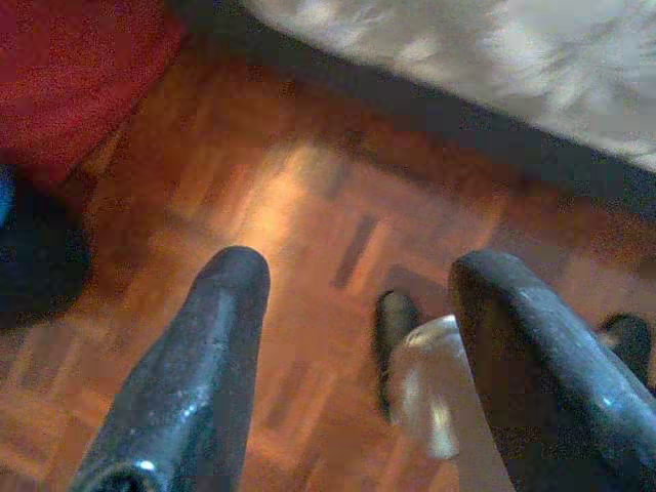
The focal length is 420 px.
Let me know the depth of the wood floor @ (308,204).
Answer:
Its depth is about 0.671 metres.
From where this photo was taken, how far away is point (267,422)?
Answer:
0.665 metres, roughly.
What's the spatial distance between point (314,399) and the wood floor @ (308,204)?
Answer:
Looks like 0.313 metres.
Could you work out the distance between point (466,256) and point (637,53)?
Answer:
Looks like 0.326 metres.
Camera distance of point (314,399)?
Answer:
Roughly 0.660 metres from the viewpoint.
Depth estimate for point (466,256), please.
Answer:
Close to 0.097 metres.
